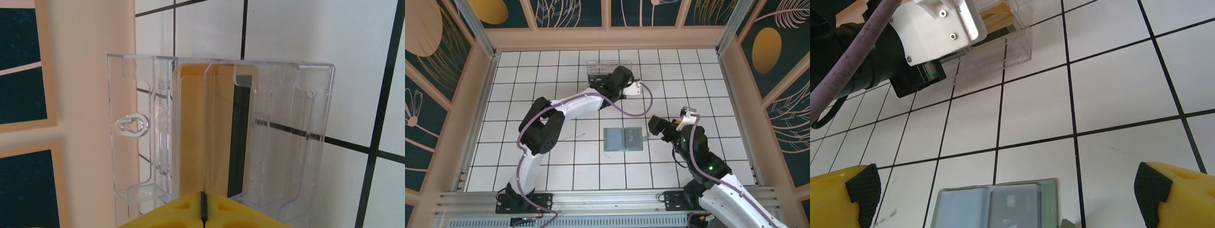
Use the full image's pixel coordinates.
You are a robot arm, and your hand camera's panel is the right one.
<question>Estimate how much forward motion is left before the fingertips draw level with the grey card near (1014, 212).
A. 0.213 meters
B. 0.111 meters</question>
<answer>B. 0.111 meters</answer>
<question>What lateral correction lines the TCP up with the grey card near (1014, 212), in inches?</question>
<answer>Right: 0.5 inches.</answer>
